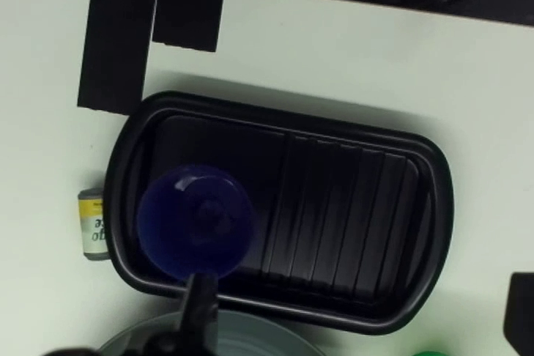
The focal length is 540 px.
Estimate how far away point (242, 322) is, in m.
0.421
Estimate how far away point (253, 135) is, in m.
0.414
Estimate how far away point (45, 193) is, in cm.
44.7
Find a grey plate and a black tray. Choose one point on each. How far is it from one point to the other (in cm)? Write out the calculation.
Grey plate: at (258, 343), depth ~ 43.9 cm
Black tray: at (346, 182), depth ~ 41.5 cm
Offset in the image plane ~ 14.7 cm
Depth offset = 43.9 - 41.5 = 2.4 cm
Distance = sqrt(offset in the image plane**2 + depth offset**2) = sqrt(14.7**2 + 2.4**2) = 14.9 cm
